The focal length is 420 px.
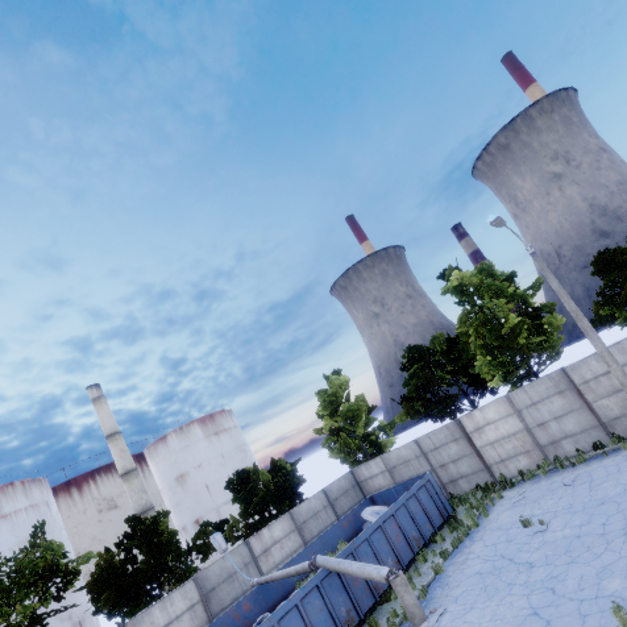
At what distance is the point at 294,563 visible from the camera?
1762cm

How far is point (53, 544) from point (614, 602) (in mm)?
21885

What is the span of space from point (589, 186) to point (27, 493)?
3862 inches

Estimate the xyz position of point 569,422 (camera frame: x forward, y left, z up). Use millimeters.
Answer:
(18245, -11541, -4960)

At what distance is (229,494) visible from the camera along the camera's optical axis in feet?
172

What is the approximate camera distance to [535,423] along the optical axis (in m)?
19.2

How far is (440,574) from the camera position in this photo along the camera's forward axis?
13995 mm

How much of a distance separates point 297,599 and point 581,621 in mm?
7821

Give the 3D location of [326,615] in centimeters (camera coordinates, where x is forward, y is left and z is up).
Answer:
(1275, -42, -968)

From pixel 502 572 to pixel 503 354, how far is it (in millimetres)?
10919

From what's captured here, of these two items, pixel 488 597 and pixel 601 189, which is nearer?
pixel 488 597

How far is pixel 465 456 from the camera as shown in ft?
70.3

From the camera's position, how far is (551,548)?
11.7 m

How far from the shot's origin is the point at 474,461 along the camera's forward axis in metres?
21.2

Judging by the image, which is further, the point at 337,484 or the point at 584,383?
the point at 337,484

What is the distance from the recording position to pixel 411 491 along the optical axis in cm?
1830

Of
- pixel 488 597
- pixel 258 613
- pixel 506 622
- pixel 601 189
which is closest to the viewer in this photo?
pixel 506 622

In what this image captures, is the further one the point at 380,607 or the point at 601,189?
the point at 601,189

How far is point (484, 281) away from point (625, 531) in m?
13.9

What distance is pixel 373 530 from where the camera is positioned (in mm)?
15765

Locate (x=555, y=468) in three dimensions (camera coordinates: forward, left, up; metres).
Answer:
(18.07, -10.86, -7.01)

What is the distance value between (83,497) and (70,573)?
69428mm

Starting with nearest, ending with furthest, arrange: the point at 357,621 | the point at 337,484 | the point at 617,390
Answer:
the point at 357,621 → the point at 617,390 → the point at 337,484
